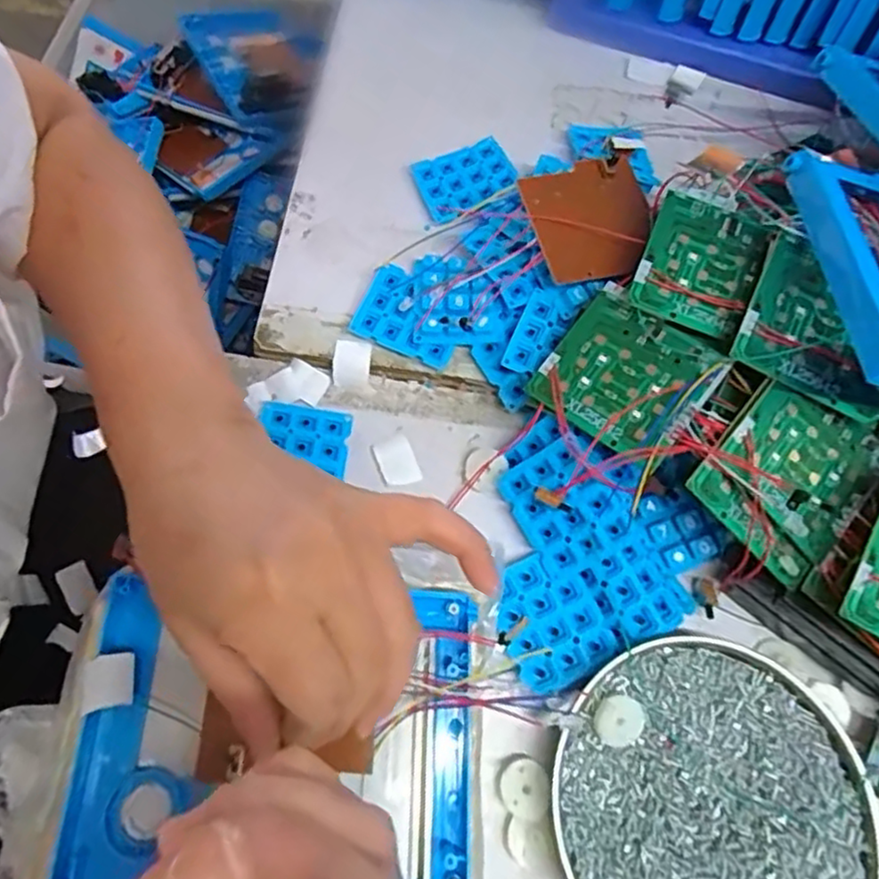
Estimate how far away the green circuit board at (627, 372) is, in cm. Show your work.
Edges: (564, 335), (689, 416)
Actual span: about 7.3 cm
Span in the image = sqrt((689 - 564)^2 + (416 - 335)^2) = 149 px
Focal length: about 670 px
Depth = focal length * actual span / span in the image = 670 * 7.3 / 149 = 32.8 cm
